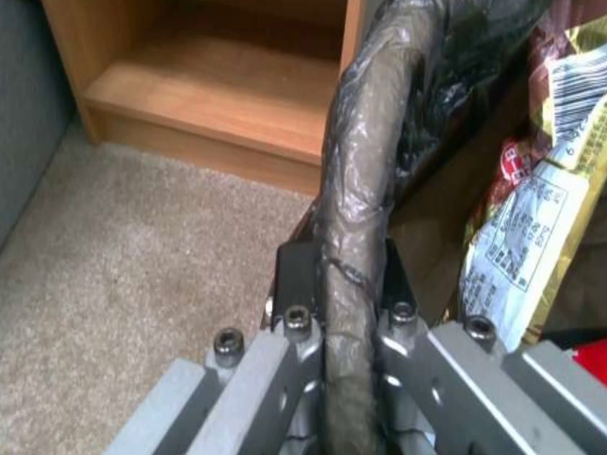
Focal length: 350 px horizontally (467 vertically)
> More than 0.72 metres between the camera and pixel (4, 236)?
No
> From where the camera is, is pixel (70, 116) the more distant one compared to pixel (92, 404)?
Yes
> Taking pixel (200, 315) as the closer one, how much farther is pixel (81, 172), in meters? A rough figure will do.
0.11
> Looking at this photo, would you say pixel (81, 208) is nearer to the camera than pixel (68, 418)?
No
